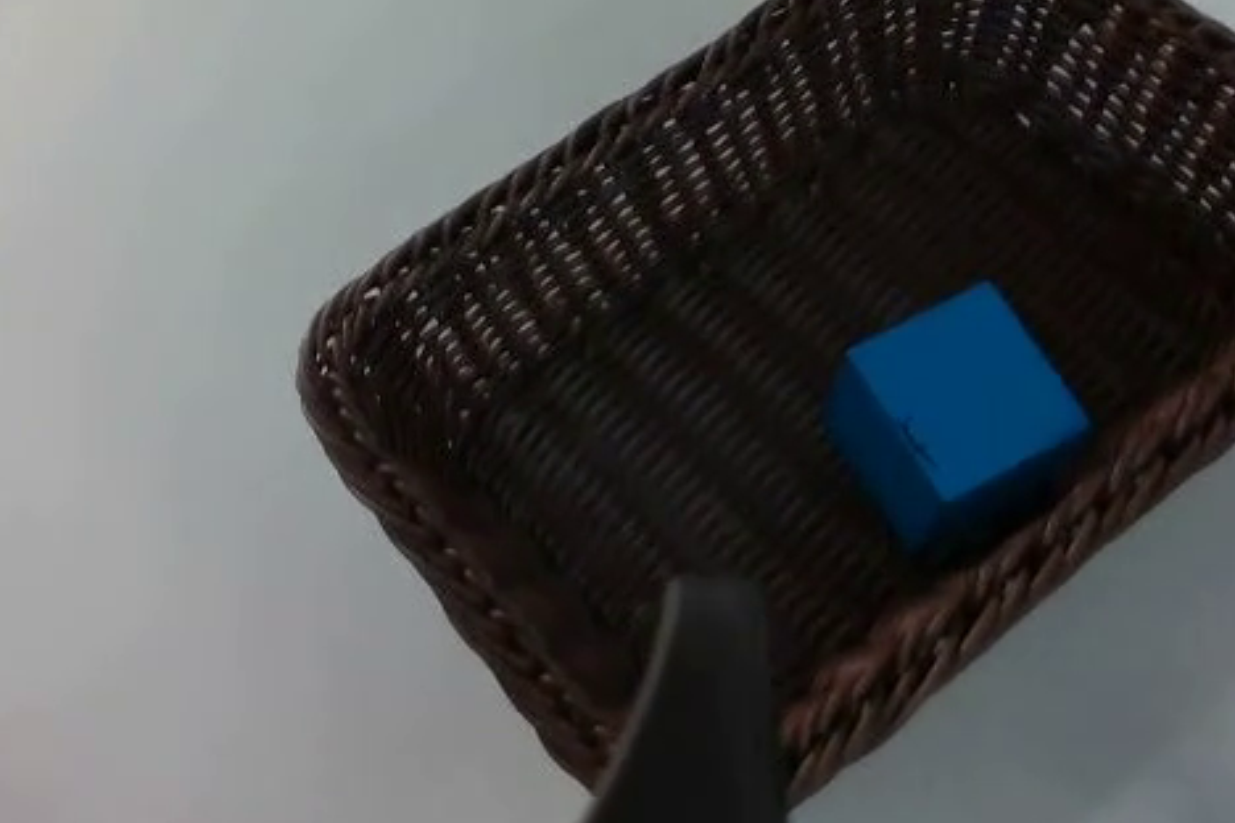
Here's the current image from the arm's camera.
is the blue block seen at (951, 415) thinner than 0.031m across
no
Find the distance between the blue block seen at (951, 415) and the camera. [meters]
Its depth is about 0.458m.
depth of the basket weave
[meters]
I'd say 0.536m.
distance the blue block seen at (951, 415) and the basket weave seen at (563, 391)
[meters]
Just about 0.136m.
